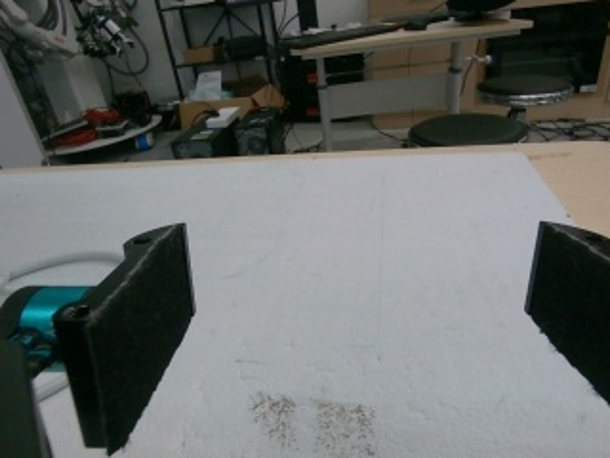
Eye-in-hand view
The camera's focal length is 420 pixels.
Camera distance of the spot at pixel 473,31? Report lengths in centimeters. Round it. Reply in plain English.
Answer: In camera coordinates, the spot at pixel 473,31 has a depth of 133cm.
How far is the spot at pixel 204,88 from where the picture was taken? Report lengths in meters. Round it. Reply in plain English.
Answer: Along the camera's viewing axis, the spot at pixel 204,88 is 2.71m out.
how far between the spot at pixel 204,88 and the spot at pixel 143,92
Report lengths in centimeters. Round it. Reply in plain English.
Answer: The real-world distance between the spot at pixel 204,88 and the spot at pixel 143,92 is approximately 75cm.
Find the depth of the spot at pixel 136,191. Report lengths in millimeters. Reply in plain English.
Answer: From the lens, the spot at pixel 136,191 is about 401mm away.
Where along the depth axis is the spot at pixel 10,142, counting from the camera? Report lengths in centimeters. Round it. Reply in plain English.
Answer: The camera is separated from the spot at pixel 10,142 by 211cm.
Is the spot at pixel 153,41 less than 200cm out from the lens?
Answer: no
